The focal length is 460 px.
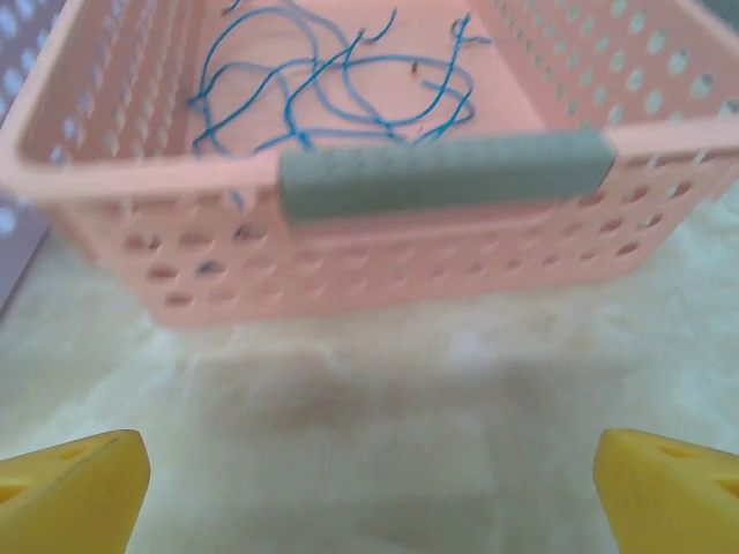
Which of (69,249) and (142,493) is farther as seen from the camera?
(69,249)

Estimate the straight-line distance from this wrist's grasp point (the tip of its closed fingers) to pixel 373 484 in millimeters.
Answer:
55

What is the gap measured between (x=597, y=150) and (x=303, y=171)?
70 mm

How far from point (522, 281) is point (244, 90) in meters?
0.19

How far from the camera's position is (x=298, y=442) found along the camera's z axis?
0.484ft

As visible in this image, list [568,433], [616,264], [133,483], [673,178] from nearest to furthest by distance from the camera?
[133,483], [673,178], [568,433], [616,264]

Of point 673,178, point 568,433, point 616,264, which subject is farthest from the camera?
point 616,264

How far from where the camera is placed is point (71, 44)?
136 mm

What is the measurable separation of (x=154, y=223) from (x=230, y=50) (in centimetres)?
21.8

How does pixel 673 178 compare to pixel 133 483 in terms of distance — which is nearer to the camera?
pixel 133 483

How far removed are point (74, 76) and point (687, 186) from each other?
18.5 cm

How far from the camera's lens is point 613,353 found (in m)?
0.17

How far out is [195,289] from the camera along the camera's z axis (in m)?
0.14

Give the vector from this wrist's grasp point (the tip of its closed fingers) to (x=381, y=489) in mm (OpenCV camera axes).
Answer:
(3, 29, 46)

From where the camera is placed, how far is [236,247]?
0.12 metres

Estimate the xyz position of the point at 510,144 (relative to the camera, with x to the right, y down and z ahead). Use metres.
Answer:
(0.034, -0.033, 0.108)

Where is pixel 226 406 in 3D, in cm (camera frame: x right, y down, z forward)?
(-4.9, 4.2, 15.4)

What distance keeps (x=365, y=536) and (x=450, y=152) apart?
0.11m

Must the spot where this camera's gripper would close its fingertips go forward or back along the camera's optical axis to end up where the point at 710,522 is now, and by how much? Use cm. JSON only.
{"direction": "back", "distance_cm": 2.9}

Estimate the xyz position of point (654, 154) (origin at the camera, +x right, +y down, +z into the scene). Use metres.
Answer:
(0.070, -0.031, 0.110)

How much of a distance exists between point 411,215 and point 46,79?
10.5 centimetres

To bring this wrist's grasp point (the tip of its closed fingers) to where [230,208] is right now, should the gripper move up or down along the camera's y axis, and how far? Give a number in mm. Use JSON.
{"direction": "up", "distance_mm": 53}

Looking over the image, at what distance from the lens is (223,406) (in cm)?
15.4

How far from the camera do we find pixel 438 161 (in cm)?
10.5

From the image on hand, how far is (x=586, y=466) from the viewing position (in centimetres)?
14.5

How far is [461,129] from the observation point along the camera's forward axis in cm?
24.0
